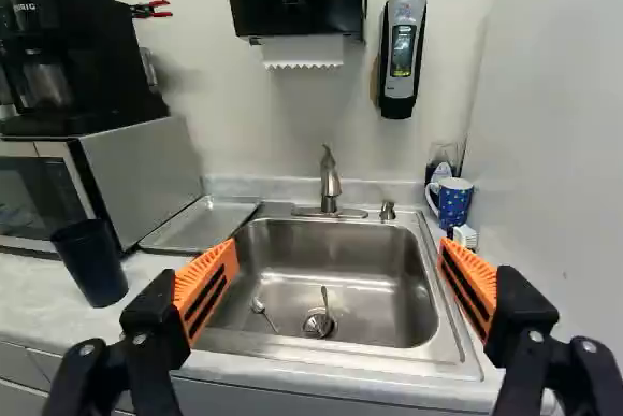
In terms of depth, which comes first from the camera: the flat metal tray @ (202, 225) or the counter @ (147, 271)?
The counter.

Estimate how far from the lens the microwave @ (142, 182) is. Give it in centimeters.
Around 69.1cm.

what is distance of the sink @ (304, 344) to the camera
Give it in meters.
Around 0.447m.

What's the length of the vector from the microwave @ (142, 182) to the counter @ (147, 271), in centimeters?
Around 24.0cm.

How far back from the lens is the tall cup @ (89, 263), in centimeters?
Around 48.1cm.

